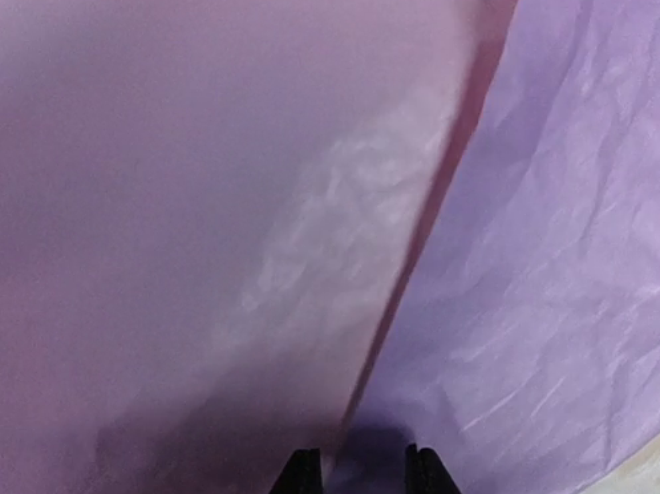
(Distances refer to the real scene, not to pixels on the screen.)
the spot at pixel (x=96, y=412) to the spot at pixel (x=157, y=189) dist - 5 cm
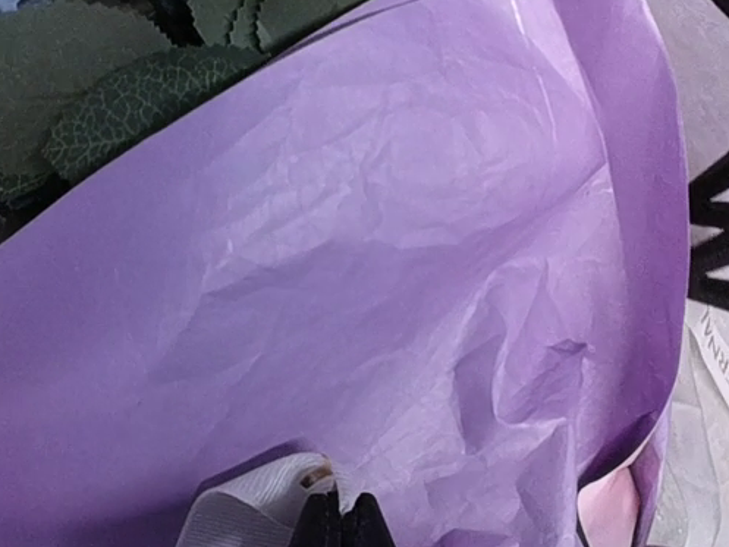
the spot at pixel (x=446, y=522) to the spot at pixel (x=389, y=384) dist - 3 cm
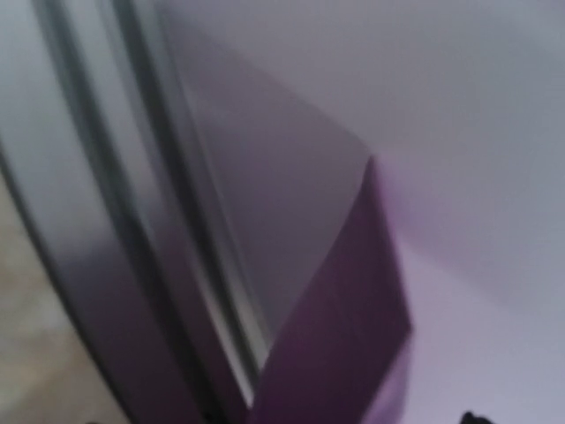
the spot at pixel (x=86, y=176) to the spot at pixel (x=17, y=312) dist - 4 cm
